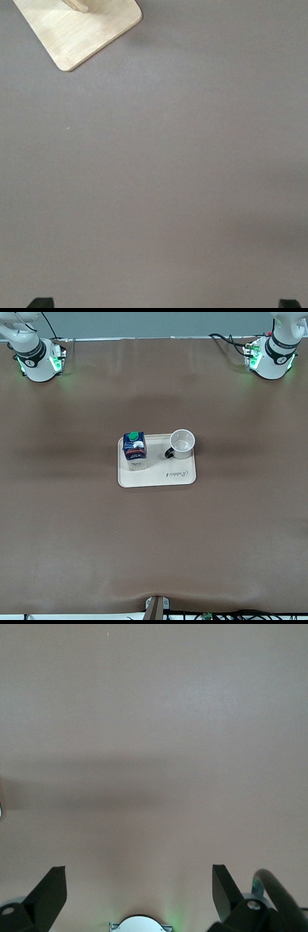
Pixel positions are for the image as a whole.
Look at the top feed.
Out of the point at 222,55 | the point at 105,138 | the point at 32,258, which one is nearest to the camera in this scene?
the point at 222,55

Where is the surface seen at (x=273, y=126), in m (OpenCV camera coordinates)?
(0.194, -0.044, 0.604)

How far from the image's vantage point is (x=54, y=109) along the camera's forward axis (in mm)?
654

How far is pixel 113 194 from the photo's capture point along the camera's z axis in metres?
0.654

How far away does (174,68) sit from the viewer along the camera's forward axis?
24.35 inches

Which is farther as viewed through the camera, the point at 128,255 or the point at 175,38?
the point at 128,255

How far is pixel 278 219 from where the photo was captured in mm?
617

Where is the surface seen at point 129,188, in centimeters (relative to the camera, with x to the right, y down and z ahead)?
(-4.0, 5.9, 64.9)

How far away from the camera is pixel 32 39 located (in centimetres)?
64.9

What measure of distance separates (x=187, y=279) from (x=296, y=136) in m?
0.307

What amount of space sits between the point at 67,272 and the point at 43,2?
453 mm

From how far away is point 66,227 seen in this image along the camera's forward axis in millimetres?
673

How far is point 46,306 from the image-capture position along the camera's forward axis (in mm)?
144

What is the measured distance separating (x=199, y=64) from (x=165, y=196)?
8.87 inches

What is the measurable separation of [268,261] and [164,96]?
1.083 ft

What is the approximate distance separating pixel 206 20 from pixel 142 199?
30.9 cm

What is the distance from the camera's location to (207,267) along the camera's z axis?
2.110 ft

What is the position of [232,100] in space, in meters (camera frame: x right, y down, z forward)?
(0.127, -0.086, 0.610)

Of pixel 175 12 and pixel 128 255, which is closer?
pixel 175 12

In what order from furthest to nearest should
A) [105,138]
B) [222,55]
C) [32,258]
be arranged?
[32,258] → [105,138] → [222,55]

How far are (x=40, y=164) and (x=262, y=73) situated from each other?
40.1cm

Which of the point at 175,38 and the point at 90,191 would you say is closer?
the point at 175,38

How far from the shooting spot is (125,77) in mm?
632
